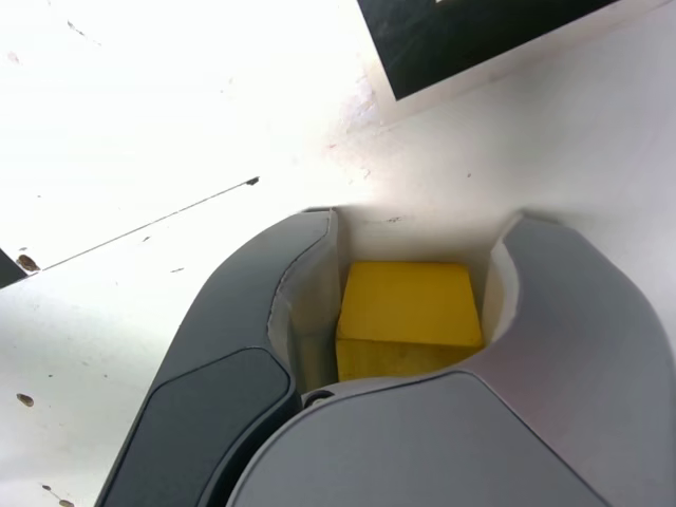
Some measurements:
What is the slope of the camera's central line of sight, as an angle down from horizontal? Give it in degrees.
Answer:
57 deg
